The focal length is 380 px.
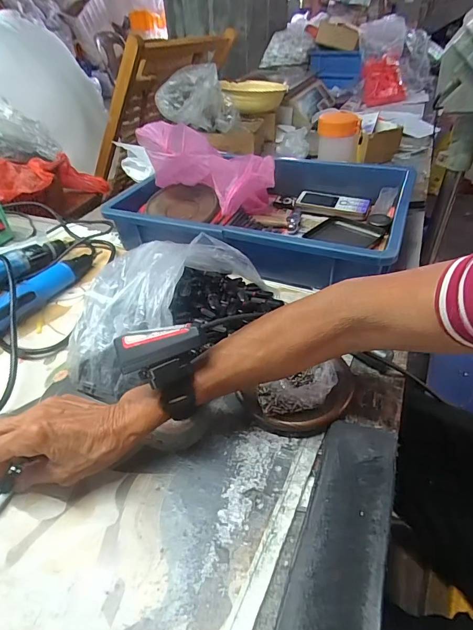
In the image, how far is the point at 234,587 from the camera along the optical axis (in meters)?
0.265

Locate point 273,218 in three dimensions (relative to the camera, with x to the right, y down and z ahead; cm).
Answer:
(6.5, -16.7, 65.6)

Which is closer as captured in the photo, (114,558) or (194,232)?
(114,558)

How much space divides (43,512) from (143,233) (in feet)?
1.259

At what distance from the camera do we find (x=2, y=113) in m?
0.897

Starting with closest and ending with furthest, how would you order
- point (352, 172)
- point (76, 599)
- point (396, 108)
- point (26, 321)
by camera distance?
point (76, 599) < point (26, 321) < point (352, 172) < point (396, 108)

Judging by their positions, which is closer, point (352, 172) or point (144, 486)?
point (144, 486)

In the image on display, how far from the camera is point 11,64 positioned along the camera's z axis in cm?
126.5

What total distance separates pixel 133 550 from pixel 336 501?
0.158m

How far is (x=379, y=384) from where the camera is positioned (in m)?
0.390

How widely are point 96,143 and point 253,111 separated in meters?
0.826

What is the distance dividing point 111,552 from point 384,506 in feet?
0.686

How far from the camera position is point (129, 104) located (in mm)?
1156

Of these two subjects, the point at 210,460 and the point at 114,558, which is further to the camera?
the point at 210,460

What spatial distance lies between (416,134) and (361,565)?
102.0 centimetres

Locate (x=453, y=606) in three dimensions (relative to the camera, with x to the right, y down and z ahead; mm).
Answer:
(231, 309, 404)

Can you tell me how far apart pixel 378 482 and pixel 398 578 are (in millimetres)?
264

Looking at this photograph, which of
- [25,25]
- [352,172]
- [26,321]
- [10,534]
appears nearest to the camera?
[10,534]

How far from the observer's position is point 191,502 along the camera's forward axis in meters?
0.312

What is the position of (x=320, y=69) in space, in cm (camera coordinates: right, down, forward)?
(28.4, -83.4, 129.0)

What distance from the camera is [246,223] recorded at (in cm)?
60.5

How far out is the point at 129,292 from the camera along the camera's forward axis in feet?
1.357

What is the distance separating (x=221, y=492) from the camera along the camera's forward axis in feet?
1.038
